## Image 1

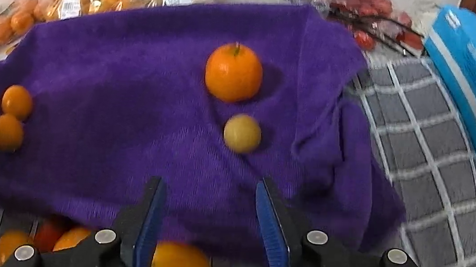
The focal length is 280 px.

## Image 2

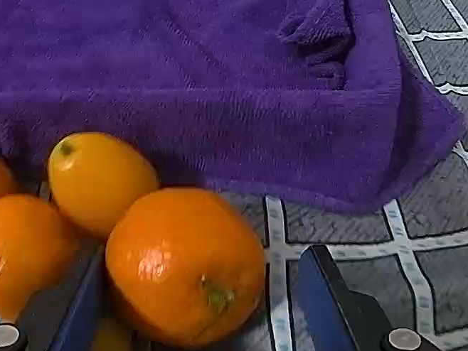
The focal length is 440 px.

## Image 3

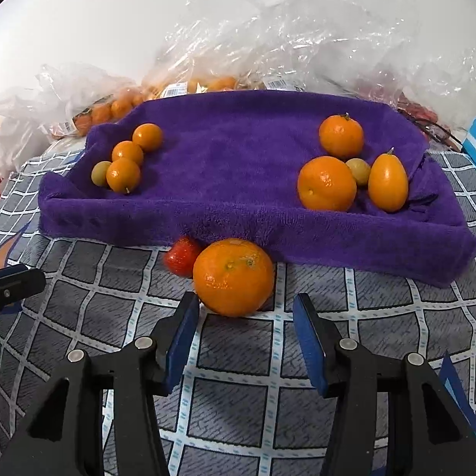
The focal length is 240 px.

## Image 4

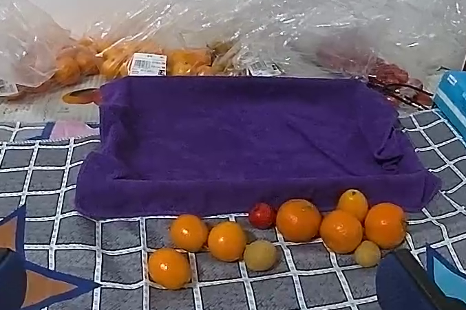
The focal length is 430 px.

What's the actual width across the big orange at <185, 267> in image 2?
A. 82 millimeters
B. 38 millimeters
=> B
